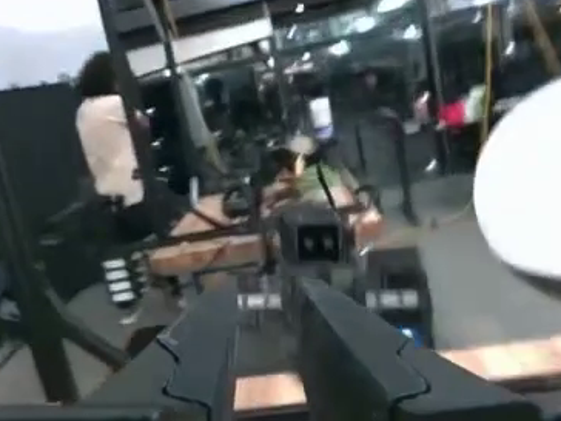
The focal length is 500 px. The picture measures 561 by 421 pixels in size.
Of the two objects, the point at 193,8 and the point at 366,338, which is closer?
the point at 366,338

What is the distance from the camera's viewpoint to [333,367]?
0.275 feet

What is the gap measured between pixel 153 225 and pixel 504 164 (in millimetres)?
1852

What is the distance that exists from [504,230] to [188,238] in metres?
1.491

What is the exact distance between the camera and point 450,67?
432.8 centimetres

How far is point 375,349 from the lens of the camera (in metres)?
0.075

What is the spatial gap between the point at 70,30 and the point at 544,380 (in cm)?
381.9

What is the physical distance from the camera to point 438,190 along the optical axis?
4.781 metres

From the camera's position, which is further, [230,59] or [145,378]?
[230,59]

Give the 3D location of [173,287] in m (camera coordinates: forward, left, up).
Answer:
(1.755, 0.383, -0.273)

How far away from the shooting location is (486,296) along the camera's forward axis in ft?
8.898

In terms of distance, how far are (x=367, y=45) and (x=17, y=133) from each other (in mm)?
2874

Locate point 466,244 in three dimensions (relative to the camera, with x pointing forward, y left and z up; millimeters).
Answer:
(3513, -1233, -229)

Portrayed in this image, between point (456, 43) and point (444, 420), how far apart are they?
15.344ft

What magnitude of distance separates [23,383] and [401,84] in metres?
3.638

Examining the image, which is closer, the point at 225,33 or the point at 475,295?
the point at 475,295

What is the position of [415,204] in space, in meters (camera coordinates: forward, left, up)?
(4.512, -1.154, 0.052)

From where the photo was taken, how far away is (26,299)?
600 mm

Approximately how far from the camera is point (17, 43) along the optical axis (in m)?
3.569

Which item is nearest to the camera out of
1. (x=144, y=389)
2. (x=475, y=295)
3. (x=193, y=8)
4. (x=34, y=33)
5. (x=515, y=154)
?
(x=144, y=389)

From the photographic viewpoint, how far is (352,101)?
4433 mm

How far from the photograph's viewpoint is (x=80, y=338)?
0.621 m

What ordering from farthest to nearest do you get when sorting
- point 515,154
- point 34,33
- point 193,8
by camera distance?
point 193,8
point 34,33
point 515,154
